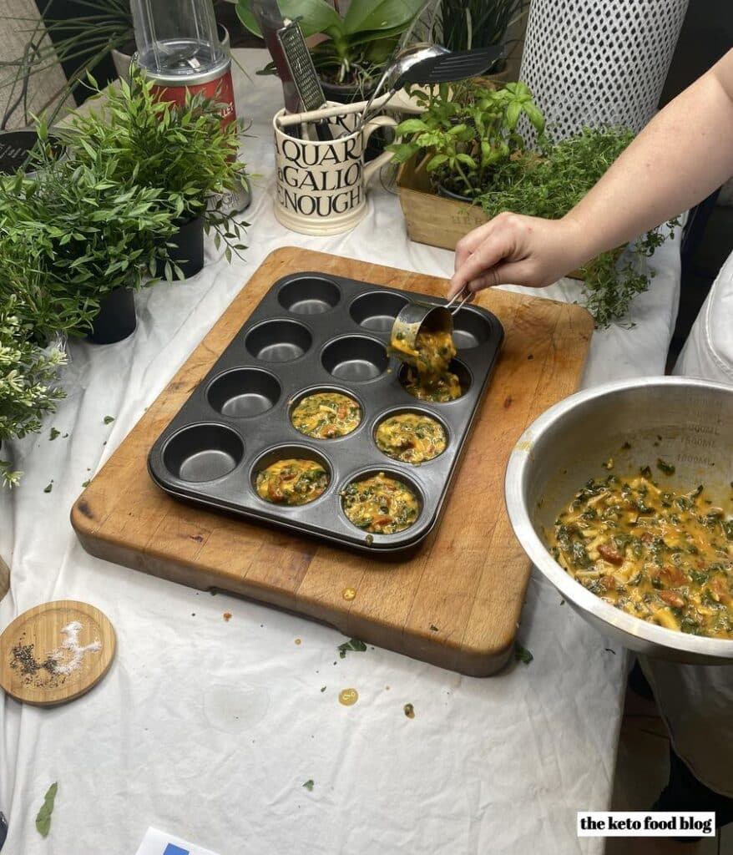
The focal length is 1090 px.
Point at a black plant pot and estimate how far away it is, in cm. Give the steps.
Position in the image: (186, 248)
Edges: (184, 278), (198, 216)
Apparent size = √((198 − 184)² + (278 − 216)²) = 64 px
Actual size ≈ 6.8 cm
Depth = focal length × actual size / apparent size = 1090 × 6.8 / 64 = 115.8 cm
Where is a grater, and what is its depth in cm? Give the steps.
Position in the image: (303, 72)
Edges: (286, 24), (326, 139)
Apparent size = √((326 − 286)² + (139 − 24)²) = 122 px
Actual size ≈ 12.8 cm
Depth = focal length × actual size / apparent size = 1090 × 12.8 / 122 = 114.4 cm
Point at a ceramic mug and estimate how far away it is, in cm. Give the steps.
Position in the image: (324, 175)
Edges: (290, 228), (381, 115)
Apparent size = √((381 − 290)² + (228 − 115)²) = 145 px
Actual size ≈ 16.2 cm
Depth = focal length × actual size / apparent size = 1090 × 16.2 / 145 = 121.8 cm
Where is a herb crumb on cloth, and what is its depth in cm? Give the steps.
Position in the image: (46, 811)
Edges: (41, 836), (55, 781)
Apparent size = √((55 − 41)² + (836 − 781)²) = 57 px
Actual size ≈ 4.2 cm
Depth = focal length × actual size / apparent size = 1090 × 4.2 / 57 = 80.3 cm
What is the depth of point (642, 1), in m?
1.11
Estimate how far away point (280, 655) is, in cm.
89.2
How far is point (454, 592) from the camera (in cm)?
88.8
